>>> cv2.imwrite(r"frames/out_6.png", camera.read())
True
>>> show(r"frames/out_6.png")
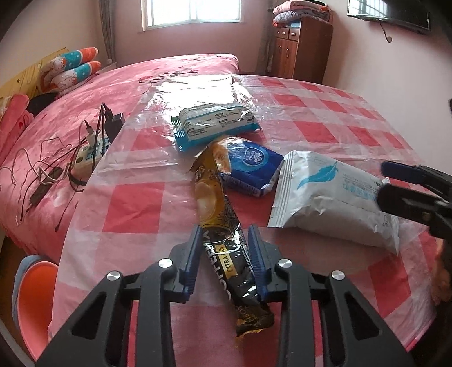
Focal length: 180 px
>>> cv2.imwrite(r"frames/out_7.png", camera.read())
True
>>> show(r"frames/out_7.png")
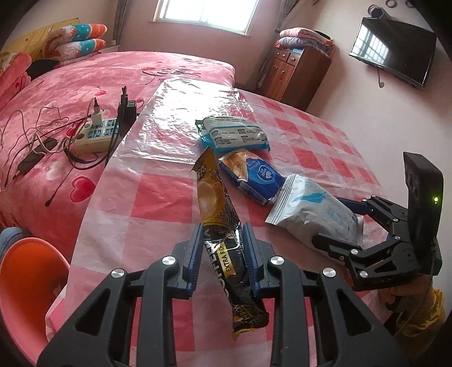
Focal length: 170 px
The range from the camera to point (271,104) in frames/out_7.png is 43.5 centimeters.
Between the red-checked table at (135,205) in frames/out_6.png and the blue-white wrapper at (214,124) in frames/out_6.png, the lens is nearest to the red-checked table.
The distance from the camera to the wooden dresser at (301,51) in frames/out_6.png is 111.2 centimeters.
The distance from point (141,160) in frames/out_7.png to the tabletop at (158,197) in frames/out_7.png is 5.7 centimeters.
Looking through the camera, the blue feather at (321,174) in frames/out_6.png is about 13.7 centimeters away.
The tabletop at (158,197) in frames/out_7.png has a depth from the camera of 15.9 centimeters.
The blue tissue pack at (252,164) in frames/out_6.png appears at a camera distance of 15.8 centimeters.
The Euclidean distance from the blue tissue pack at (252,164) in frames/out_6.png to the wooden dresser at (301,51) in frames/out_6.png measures 159.6 centimeters.
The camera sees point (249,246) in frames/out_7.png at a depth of 9.4 centimeters.
